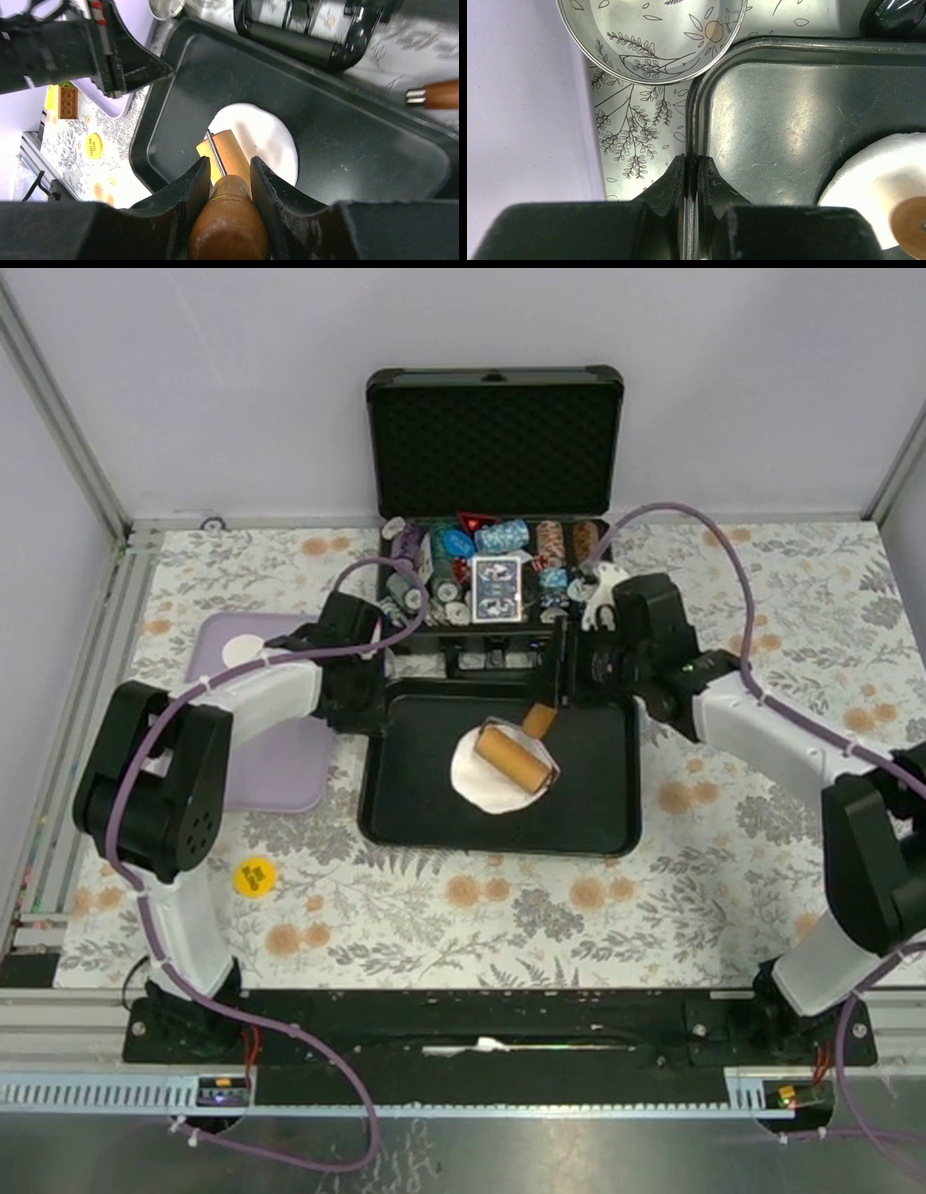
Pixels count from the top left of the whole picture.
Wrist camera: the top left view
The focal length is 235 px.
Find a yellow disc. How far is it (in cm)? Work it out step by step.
Pixel: (93, 147)
Edges: (92, 133), (95, 159)
Apparent size = √((95 - 92)² + (159 - 133)²) = 26 px
Real size ≈ 5.1 cm
Depth = focal length × real size / apparent size = 235 × 5.1 / 26 = 46.1 cm
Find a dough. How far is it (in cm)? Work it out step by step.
Pixel: (267, 138)
Edges: (219, 110), (298, 163)
Apparent size = √((298 - 219)² + (163 - 110)²) = 95 px
Real size ≈ 11.0 cm
Depth = focal length × real size / apparent size = 235 × 11.0 / 95 = 27.2 cm
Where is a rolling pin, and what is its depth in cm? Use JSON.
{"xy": [228, 208], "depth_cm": 7.9}
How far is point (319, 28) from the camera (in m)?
0.234
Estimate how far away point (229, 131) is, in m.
0.238
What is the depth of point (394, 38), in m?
0.202
